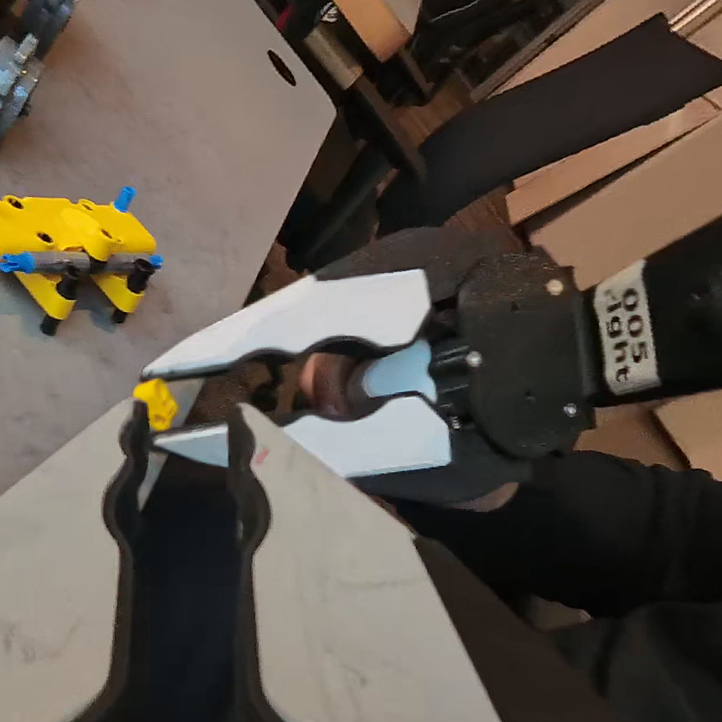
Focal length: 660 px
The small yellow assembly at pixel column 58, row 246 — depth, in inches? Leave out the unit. 7.8
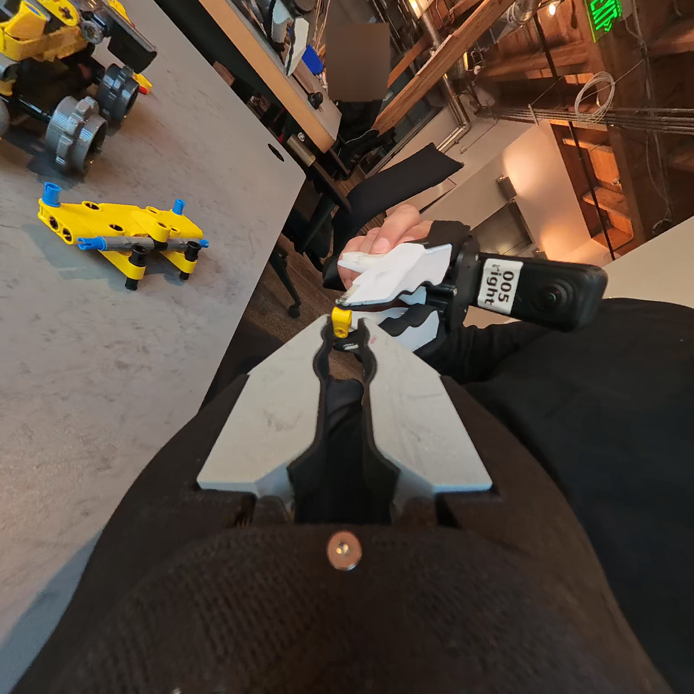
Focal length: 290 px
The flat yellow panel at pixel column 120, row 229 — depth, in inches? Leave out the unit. 5.7
